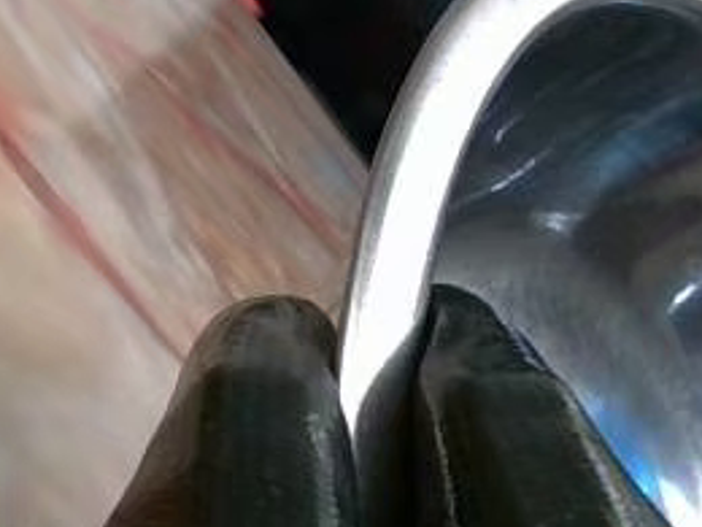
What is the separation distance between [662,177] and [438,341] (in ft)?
0.330

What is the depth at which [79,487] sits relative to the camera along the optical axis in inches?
10.10

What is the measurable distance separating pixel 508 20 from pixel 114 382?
227mm

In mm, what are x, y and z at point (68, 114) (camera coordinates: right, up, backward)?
(-113, 59, -430)

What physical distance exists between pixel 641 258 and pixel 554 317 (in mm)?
20

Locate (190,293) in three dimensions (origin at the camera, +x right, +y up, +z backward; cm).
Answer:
(-6.2, -1.2, -42.2)

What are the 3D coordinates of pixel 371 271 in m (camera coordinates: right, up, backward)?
(0.001, -0.001, -0.085)

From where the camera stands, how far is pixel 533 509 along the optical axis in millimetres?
65

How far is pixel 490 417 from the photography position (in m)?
0.072

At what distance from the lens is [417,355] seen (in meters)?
0.085

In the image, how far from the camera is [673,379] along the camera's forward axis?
0.192 meters

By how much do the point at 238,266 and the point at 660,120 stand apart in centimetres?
35.7

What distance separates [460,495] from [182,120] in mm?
536

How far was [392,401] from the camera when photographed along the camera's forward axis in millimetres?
83

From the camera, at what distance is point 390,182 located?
0.297ft

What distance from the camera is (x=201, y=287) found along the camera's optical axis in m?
0.437

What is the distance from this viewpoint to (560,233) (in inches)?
6.67
